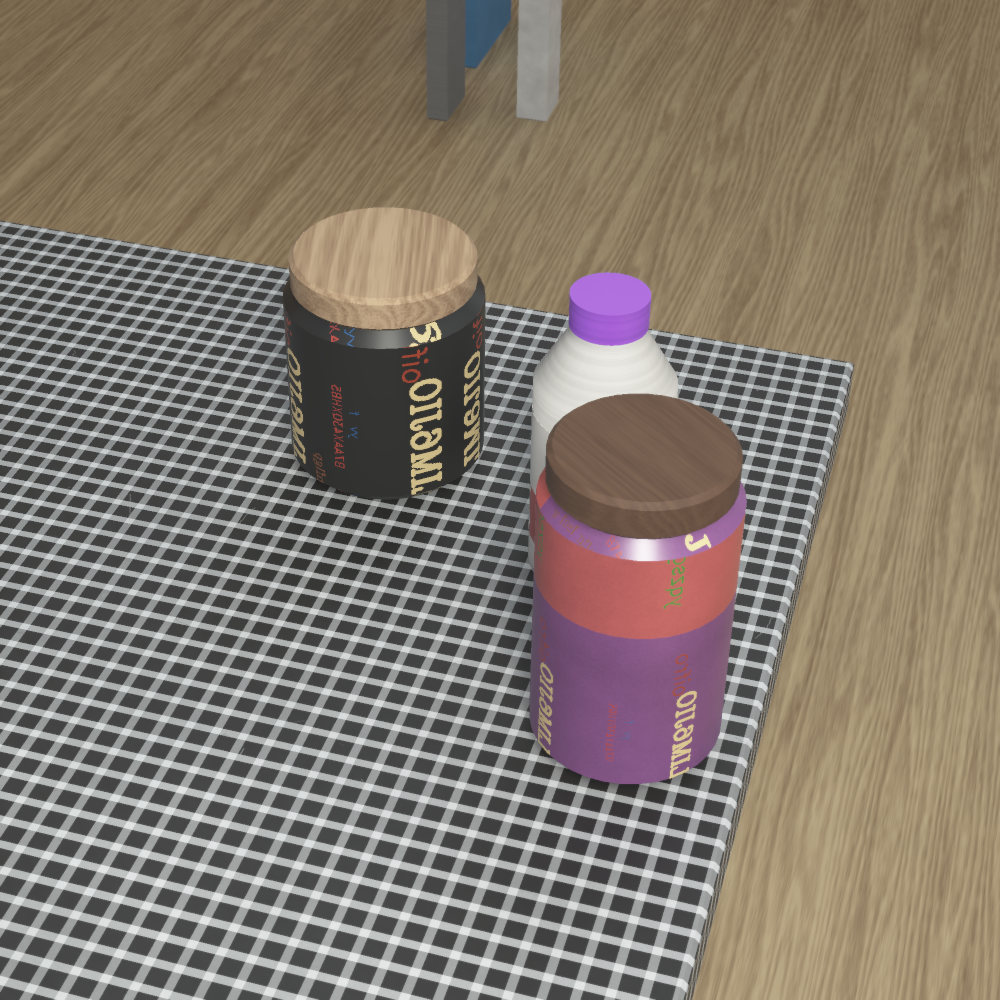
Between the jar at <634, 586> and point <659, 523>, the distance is 2.5 centimetres.
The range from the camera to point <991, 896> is 169.7 centimetres.
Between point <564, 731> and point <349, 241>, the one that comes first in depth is point <564, 731>.
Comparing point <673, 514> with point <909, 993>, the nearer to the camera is point <673, 514>.
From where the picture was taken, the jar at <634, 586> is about 61.8 centimetres away.
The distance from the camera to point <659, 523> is 60.6 centimetres.
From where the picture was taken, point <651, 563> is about 61.2 centimetres away.
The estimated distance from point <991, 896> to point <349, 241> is 113.4 centimetres.
